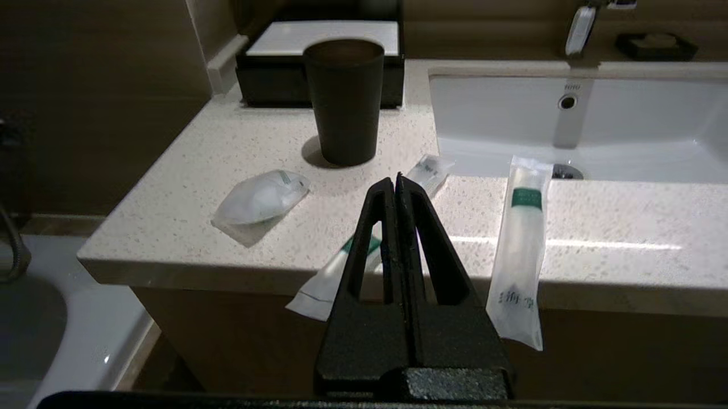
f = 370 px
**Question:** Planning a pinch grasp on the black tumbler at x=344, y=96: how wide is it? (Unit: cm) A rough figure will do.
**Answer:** 6

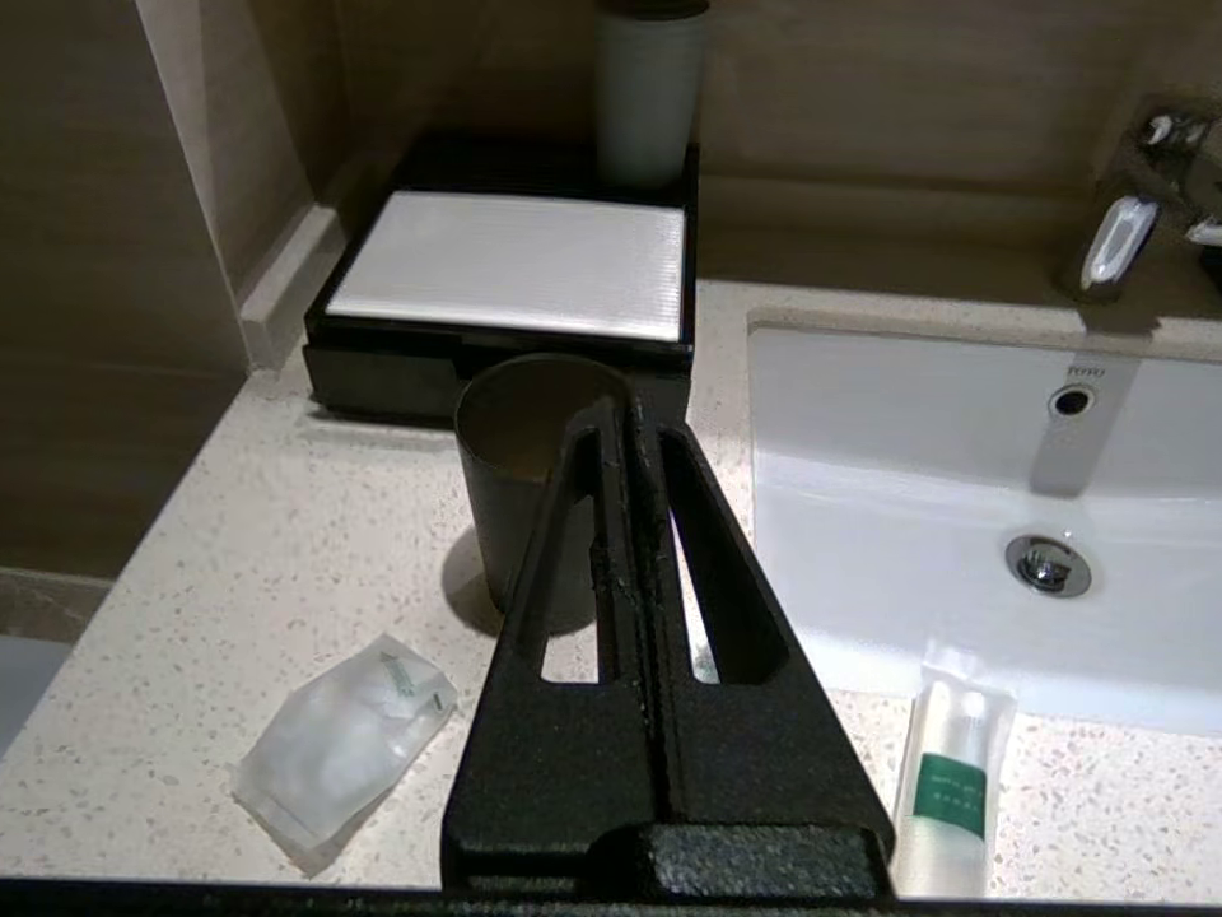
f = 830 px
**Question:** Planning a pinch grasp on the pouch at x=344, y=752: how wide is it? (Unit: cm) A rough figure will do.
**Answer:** 6

